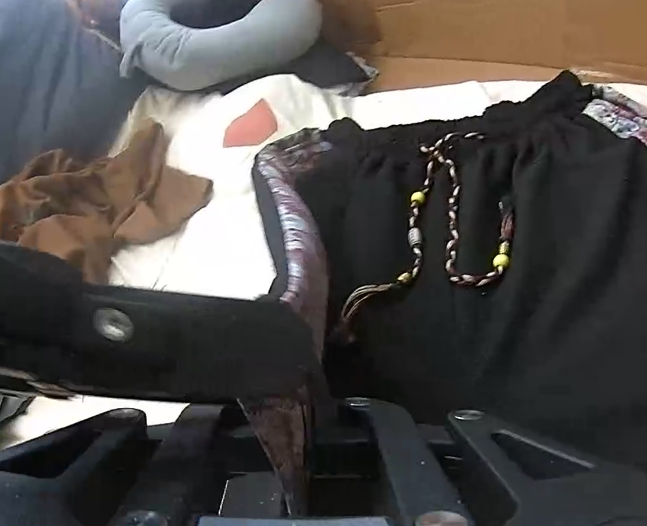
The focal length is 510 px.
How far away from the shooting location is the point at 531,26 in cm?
54.8

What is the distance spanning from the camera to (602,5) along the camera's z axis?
453 millimetres

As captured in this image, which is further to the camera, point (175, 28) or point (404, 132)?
point (175, 28)

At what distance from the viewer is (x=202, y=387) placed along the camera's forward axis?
0.246ft

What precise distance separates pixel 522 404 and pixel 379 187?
0.243m

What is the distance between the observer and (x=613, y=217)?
13.58 inches

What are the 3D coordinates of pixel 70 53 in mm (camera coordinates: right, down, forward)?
(-384, -322, 661)

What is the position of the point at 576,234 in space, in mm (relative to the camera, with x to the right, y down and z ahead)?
(193, -21, 352)

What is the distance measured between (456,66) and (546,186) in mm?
345

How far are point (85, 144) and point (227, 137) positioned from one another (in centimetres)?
23.9

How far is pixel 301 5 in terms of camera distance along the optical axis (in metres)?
0.681

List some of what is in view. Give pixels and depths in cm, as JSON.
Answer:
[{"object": "grey neck pillow", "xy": [220, 31], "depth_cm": 64.8}, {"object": "crumpled brown garment", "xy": [90, 210], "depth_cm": 61.4}, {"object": "beaded drawstring", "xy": [452, 221], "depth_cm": 40.9}]

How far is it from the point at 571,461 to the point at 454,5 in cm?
67.1

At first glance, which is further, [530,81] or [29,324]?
[530,81]

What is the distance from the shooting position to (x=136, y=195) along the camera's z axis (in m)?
0.635

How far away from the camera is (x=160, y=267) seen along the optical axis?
54.4 cm

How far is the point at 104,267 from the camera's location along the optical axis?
56.5cm

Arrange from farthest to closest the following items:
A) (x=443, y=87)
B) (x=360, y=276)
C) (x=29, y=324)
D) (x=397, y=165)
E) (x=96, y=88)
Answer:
(x=96, y=88)
(x=443, y=87)
(x=397, y=165)
(x=360, y=276)
(x=29, y=324)
